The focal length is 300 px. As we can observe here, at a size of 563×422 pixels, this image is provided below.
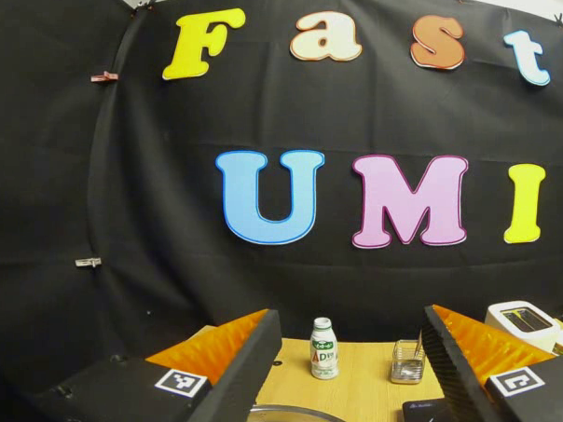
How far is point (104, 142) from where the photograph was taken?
3.098 ft

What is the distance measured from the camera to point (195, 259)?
91.4 cm

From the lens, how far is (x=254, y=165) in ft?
2.805

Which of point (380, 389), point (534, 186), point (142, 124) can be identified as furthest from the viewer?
point (142, 124)

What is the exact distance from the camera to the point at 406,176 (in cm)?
77.7

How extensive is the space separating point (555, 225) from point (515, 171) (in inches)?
11.00

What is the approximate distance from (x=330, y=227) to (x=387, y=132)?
349 millimetres

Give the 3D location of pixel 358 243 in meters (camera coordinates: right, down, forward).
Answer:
(0.213, 0.108, 0.820)

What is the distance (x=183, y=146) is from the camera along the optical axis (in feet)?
2.936

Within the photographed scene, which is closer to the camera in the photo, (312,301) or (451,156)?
(451,156)

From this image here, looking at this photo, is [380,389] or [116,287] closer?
[380,389]

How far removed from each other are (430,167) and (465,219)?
21.0cm

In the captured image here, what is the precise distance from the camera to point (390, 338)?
32.72 inches

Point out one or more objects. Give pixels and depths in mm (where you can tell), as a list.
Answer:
- small white bottle (324, 347): 597 mm
- glass jar (408, 361)
- wooden table (366, 397): 517 mm

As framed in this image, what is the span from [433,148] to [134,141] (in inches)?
38.35

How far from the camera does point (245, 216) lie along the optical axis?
872 mm

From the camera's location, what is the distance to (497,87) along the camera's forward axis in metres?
0.691

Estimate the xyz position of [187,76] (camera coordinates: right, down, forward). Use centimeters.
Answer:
(-33.9, -48.8, 87.8)
